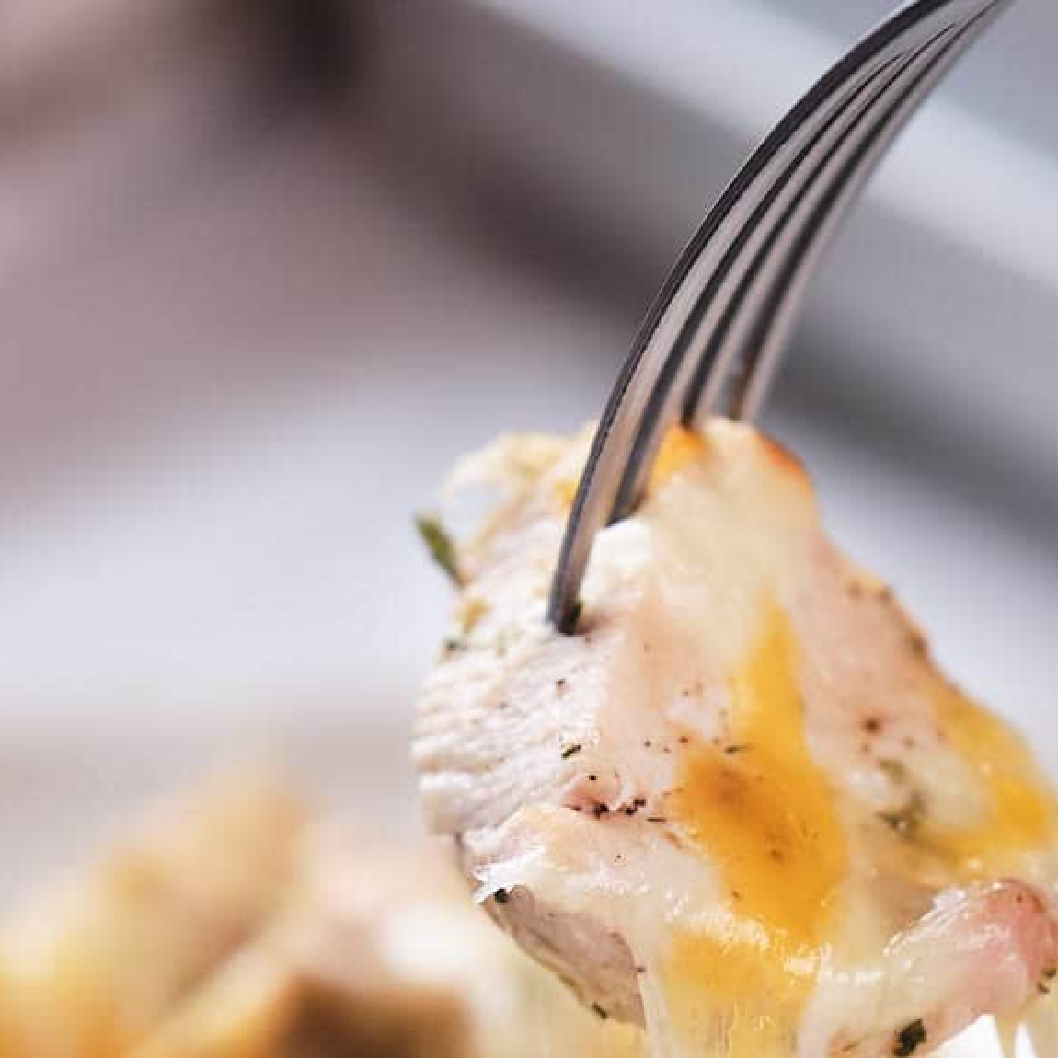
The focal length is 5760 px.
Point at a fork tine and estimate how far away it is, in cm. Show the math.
Position in the image: (690, 308)
Edge pixels: (552, 619), (897, 15)
Size in the image = √((897 - 552)² + (619 - 15)²) = 696 px
Physical size ≈ 4.8 cm
Depth = focal length × physical size / size in the image = 5760 × 4.8 / 696 = 39.7 cm
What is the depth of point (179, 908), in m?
0.529
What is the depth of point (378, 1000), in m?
0.503
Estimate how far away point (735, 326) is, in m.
0.409
